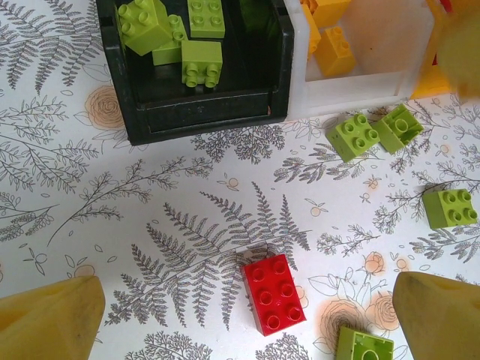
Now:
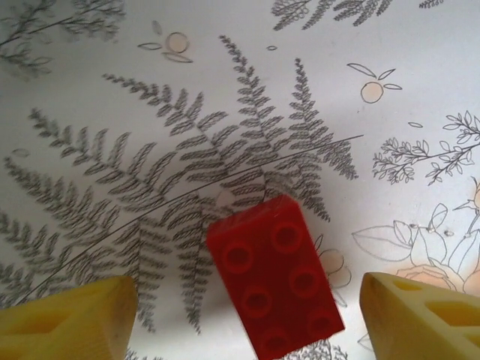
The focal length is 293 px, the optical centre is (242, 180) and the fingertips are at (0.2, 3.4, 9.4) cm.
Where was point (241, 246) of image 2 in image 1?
[260, 269]
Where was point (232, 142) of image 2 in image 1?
[253, 227]
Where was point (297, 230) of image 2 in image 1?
[285, 265]
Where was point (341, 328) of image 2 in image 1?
[305, 320]
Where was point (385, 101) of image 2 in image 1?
[321, 216]
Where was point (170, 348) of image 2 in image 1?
[211, 338]
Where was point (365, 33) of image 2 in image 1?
[312, 187]
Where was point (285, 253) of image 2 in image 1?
[279, 275]
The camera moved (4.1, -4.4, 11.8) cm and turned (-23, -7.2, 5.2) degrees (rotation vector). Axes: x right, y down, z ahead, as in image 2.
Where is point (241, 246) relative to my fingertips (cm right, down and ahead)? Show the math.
Same point in image 1: (260, 269)
Lens distortion: small
With the camera's turn undone = (260, 269) rotated by (23, 7.2, -5.2) degrees = (299, 145)
Disparity in y = 145 - 246 = -101 px
Pixels from centre = 145 - 180 = -35 px
Depth = (focal length * move down - pixels from centre * move ahead) / disparity = (293 * (-4.4) - (-35) * 11.8) / (-101) = (-1289.2 - (-413)) / (-101) = -876.2 / (-101) = 8.7 cm
Right of the camera = (x - centre x) * depth / focal length = (241 - 242) * 8.7 / 293 = 0.0 cm
Down from the camera = (y - centre y) * depth / focal length = (246 - 180) * 8.7 / 293 = 2.0 cm
From the fingertips = (right, down, depth) - fingertips = (0.0, 2.0, 8.7) - (0.2, 3.4, 9.4) = (-0.2, -1.4, -0.7) cm
Would closing now pinch that exact spot? maybe
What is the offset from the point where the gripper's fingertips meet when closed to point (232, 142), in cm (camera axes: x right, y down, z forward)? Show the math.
Same point in image 1: (253, 227)
Lens distortion: small
With the camera's turn undone = (253, 227) rotated by (23, 7.2, -5.2) degrees = (290, 104)
Disparity in x = 290 - 232 = 58 px
Pixels from centre = 290 - 242 = 48 px
Depth = (focal length * move right - pixels from centre * move ahead) / disparity = (293 * 4.1 - 48 * 11.8) / 58 = (1201.3 - 566.4) / 58 = 634.9 / 58 = 10.9 cm
Right of the camera = (x - centre x) * depth / focal length = (232 - 242) * 10.9 / 293 = -0.4 cm
Down from the camera = (y - centre y) * depth / focal length = (142 - 180) * 10.9 / 293 = -1.4 cm
From the fingertips = (right, down, depth) - fingertips = (-0.4, -1.4, 10.9) - (0.2, 3.4, 9.4) = (-0.6, -4.8, 1.5) cm
Would closing now pinch that exact spot? no
